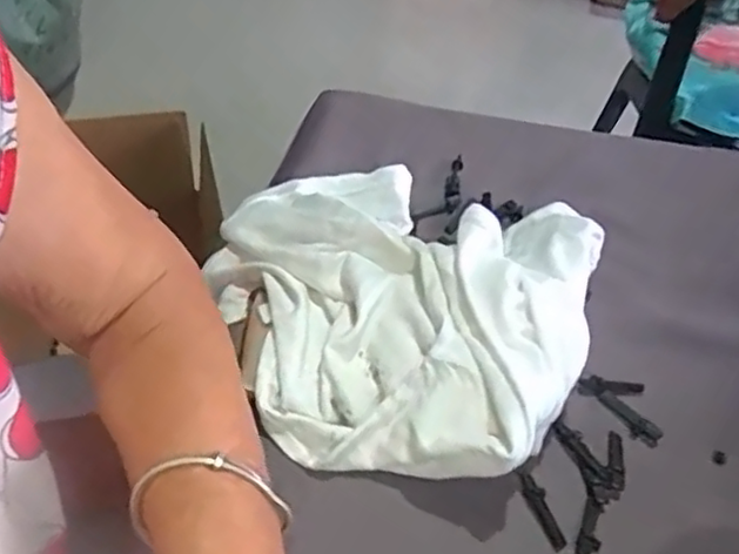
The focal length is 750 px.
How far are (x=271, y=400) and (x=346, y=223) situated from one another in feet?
0.378

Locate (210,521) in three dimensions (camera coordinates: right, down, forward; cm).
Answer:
(-5.5, 8.4, 25.5)

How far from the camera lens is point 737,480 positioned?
363mm

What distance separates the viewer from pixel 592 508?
0.347 metres

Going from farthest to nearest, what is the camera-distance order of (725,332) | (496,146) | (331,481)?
(496,146) → (725,332) → (331,481)

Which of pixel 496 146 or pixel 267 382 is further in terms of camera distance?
pixel 496 146

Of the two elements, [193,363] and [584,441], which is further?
[584,441]

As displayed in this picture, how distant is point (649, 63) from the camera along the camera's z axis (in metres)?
0.988

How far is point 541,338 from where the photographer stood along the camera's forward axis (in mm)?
355

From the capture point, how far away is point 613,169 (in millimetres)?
529

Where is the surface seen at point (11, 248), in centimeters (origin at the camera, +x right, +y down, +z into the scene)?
(-13.8, -1.1, 28.6)

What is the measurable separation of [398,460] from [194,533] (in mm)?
117

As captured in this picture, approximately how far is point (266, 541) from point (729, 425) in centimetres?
25.1

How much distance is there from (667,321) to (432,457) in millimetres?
185

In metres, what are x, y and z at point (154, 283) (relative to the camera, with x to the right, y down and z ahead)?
(-0.088, 0.003, 0.306)

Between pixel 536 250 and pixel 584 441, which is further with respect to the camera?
pixel 536 250

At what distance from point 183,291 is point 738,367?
11.82 inches

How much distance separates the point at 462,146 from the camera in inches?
22.02

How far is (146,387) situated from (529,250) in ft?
0.765

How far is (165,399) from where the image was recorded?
0.297 meters

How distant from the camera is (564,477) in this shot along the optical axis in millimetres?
357

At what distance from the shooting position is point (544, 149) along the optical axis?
1.813 ft

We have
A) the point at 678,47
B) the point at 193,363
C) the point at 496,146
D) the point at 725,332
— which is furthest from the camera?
the point at 678,47
